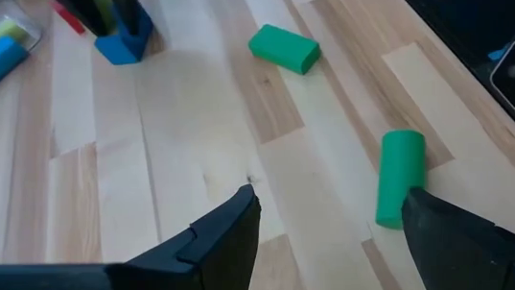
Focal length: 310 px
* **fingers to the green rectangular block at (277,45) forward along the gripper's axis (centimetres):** 20
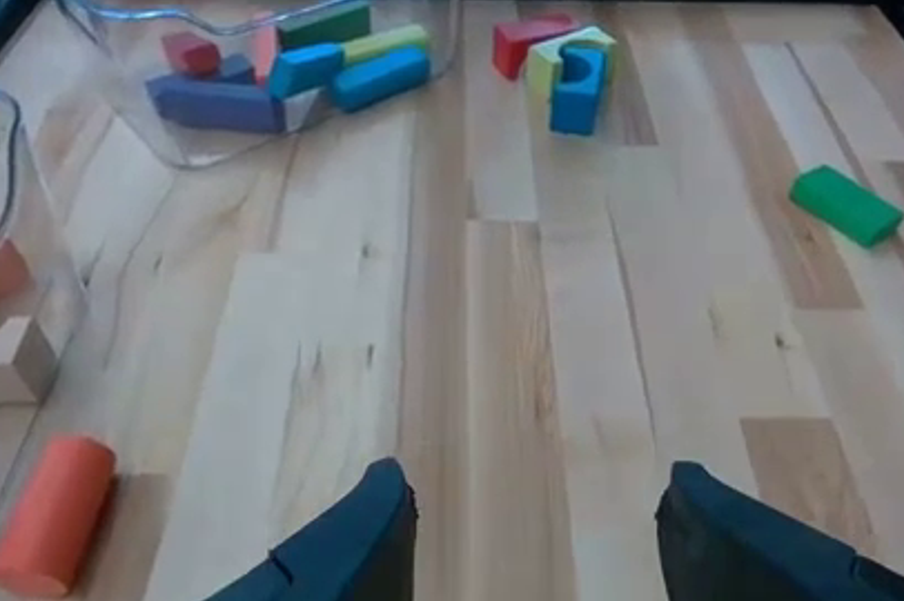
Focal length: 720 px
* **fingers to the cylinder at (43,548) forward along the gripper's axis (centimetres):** 14
